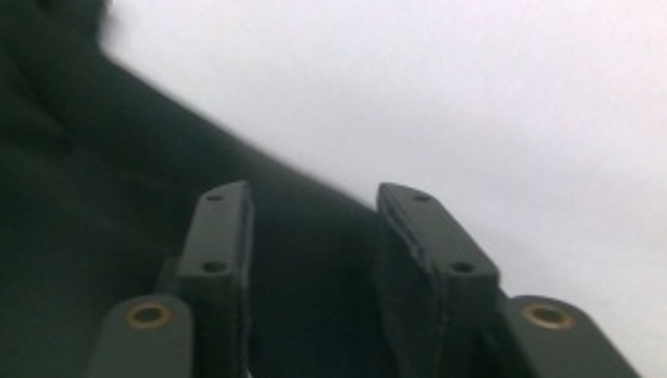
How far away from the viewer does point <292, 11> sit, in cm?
Maybe 17.6 centimetres.
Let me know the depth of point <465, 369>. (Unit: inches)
3.0 inches, roughly.
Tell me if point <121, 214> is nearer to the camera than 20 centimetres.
Yep.
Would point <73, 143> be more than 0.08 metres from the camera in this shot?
Yep.
